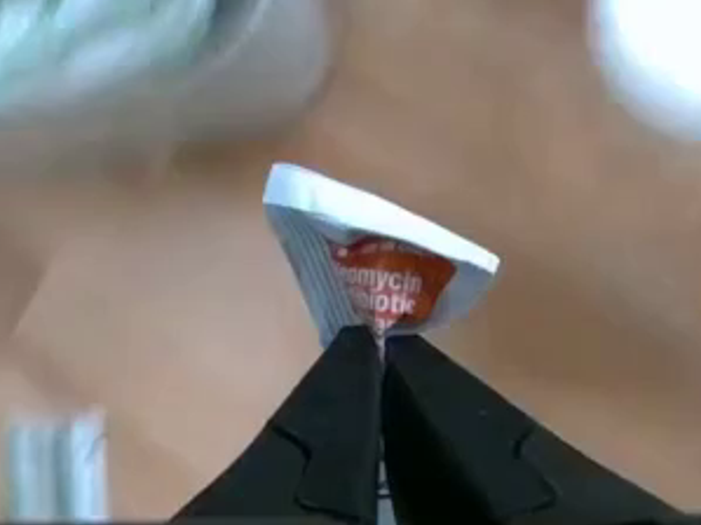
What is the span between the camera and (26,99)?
0.24 metres

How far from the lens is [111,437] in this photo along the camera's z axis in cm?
23.1

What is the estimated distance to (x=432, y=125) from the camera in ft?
0.72

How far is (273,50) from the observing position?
0.743 ft

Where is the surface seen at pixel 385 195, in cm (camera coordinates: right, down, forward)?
(1.0, -1.9, 22.0)

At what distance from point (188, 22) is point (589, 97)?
121mm

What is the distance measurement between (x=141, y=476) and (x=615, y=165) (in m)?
0.16

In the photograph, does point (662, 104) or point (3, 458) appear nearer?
point (662, 104)

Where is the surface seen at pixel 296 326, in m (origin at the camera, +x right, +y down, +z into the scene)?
(-0.016, 0.019, 0.222)

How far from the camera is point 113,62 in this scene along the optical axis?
0.24 m

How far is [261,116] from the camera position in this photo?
0.23m

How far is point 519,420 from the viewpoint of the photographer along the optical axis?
7.7 cm

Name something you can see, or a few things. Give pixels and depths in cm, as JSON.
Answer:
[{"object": "white packet", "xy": [385, 261], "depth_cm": 11.2}]

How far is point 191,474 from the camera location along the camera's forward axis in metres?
0.23

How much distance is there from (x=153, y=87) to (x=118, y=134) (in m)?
0.02

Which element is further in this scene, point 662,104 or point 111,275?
point 111,275

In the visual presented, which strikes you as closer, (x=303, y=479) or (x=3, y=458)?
(x=303, y=479)

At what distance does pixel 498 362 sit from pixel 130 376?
0.359 feet
